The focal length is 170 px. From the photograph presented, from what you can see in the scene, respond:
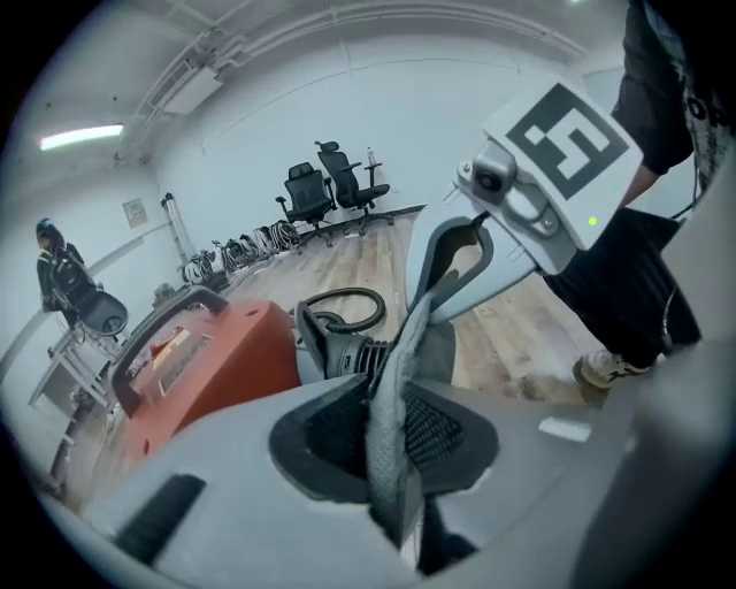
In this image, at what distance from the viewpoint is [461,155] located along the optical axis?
1902 mm

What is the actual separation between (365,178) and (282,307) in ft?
6.744

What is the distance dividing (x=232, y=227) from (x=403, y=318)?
340.0 cm

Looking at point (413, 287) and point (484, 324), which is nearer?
point (413, 287)

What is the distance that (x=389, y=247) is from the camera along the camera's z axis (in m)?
1.400

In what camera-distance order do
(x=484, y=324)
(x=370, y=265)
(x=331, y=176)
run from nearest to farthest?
(x=484, y=324), (x=370, y=265), (x=331, y=176)

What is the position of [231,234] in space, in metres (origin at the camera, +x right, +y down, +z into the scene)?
(-2.586, -1.055, 2.513)

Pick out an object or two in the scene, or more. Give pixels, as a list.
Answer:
- grey dust bag [400, 344]
- orange vacuum cleaner [219, 361]

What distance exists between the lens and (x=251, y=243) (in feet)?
7.952

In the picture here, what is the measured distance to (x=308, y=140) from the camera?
6.015 feet

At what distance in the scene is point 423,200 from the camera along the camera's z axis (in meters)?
2.310

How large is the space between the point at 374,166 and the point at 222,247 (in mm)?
2595

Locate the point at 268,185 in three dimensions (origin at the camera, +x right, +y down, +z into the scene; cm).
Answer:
(-161.5, -162.2, 213.8)

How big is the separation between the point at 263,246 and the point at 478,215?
9.591 ft

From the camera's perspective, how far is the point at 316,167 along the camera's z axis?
2045 mm

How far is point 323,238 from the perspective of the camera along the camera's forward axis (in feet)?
6.647

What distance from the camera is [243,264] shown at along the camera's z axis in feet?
7.394

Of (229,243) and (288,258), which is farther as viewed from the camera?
(229,243)
